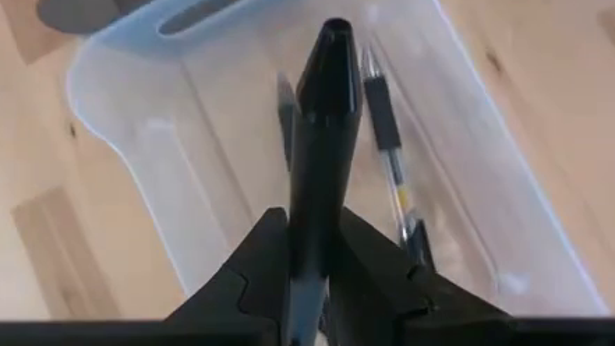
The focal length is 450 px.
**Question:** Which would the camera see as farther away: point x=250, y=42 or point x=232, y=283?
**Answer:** point x=250, y=42

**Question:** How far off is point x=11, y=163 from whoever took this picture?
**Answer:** 10.0 in

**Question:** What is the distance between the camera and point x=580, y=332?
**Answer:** 1.5 in

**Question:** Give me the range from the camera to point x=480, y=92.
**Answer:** 9.3 in

